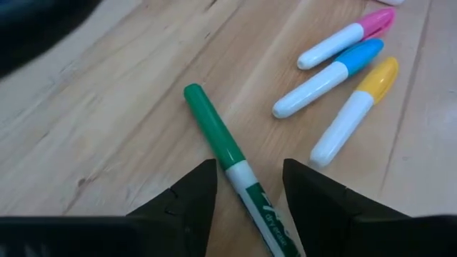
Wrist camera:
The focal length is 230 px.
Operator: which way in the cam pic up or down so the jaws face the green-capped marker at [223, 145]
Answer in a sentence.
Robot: Head up to aim at the green-capped marker at [223, 145].
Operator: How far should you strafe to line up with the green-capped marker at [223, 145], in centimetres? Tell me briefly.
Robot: About 1.3 centimeters to the left.
